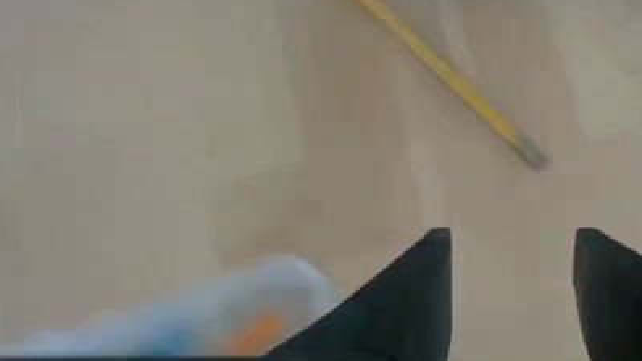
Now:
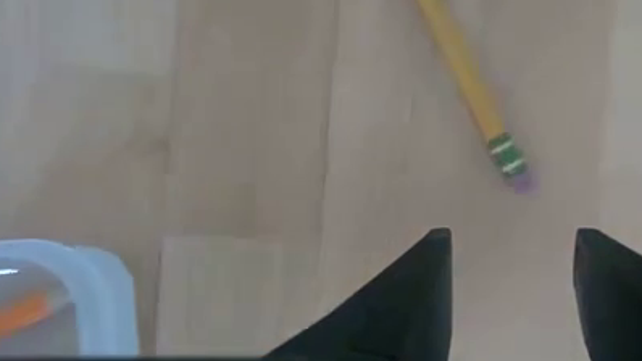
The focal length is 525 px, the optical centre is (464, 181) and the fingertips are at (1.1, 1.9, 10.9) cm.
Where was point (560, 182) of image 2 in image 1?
[568, 172]
